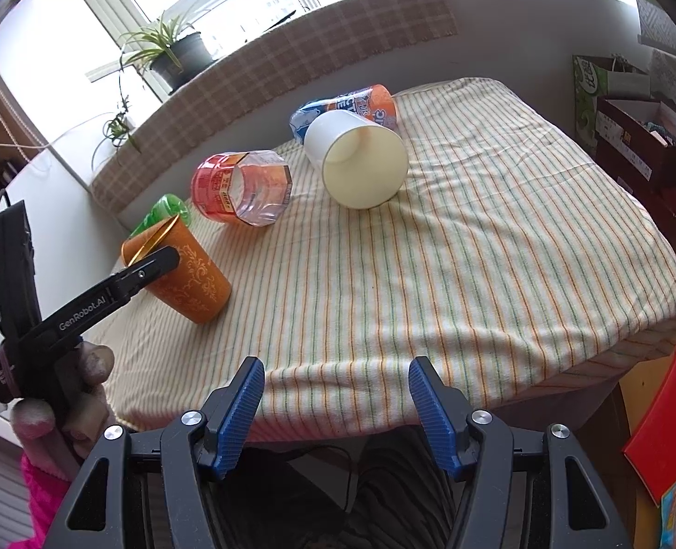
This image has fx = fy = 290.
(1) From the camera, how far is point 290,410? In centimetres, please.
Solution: 16.0 centimetres
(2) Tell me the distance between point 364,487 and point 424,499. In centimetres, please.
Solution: 8.7 centimetres
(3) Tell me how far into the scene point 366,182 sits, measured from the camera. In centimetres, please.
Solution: 22.1 centimetres
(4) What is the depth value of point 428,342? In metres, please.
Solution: 0.147 metres
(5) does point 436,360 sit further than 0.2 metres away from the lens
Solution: no
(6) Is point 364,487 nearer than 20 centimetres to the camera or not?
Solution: no
